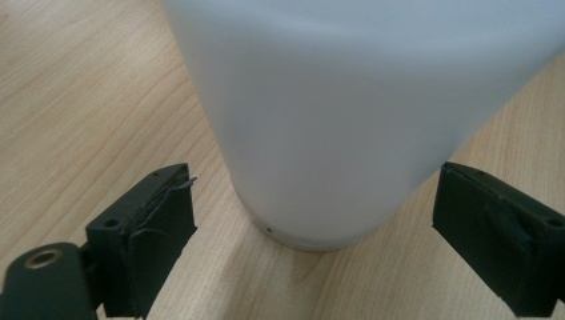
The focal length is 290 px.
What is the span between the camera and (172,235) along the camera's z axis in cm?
8.0

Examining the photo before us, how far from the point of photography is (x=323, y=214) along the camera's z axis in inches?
3.91

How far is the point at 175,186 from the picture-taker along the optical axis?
3.21 inches

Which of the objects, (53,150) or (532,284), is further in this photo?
(53,150)

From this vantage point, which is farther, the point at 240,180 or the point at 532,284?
the point at 240,180

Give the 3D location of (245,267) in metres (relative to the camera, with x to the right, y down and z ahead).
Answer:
(-0.018, 0.052, 0.139)

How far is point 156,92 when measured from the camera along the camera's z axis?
0.613ft

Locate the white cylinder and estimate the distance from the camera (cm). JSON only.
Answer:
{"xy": [347, 120], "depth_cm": 5.7}

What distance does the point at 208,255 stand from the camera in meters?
0.14

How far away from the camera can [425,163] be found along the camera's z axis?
67mm

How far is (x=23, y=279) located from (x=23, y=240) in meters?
0.12

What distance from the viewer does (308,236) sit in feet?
0.40

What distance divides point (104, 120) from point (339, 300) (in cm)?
16.8

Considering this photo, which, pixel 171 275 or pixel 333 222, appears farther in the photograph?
pixel 171 275

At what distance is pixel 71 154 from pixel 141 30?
0.348 feet

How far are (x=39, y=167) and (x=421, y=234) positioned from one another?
0.21 metres

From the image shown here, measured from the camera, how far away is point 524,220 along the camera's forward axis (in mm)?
64

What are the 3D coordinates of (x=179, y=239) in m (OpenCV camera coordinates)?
(-0.030, 0.023, 0.085)
